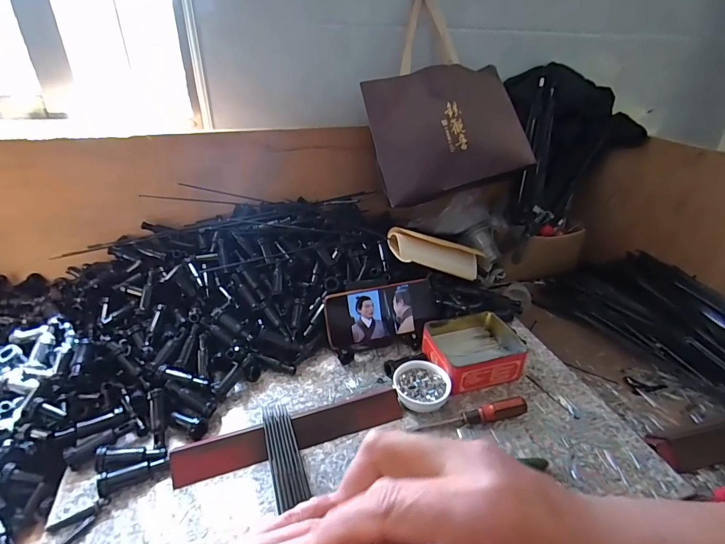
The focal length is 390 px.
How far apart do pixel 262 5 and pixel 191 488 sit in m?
0.70

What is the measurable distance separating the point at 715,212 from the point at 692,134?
0.57 meters

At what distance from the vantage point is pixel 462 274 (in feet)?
2.60

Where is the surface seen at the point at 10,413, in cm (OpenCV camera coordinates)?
(-39.2, 15.7, 45.0)

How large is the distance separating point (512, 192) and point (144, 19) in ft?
2.75

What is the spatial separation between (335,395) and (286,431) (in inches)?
3.78

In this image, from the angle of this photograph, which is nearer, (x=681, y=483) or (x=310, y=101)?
(x=681, y=483)

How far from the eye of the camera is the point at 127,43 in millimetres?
782

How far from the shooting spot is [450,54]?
72.2 cm

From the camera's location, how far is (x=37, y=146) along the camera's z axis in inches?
24.00

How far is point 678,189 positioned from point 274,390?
0.79 meters

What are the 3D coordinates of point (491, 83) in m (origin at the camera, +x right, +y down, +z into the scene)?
(0.244, -0.355, 0.727)

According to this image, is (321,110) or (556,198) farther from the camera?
(556,198)

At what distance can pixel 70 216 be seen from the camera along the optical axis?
670mm

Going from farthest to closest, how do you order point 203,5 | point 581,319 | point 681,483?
1. point 581,319
2. point 203,5
3. point 681,483

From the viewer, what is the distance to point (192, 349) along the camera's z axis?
1.792ft

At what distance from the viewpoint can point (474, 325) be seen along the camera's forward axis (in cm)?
65.5

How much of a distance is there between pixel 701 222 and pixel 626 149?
7.36 inches

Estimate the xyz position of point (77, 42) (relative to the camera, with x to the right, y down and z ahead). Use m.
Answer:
(-0.506, -0.409, 0.694)

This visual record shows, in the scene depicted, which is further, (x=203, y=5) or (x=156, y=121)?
(x=156, y=121)

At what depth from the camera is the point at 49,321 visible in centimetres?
53.4

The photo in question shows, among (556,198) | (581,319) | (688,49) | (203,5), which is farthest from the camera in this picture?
(688,49)

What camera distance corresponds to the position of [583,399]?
0.54 meters
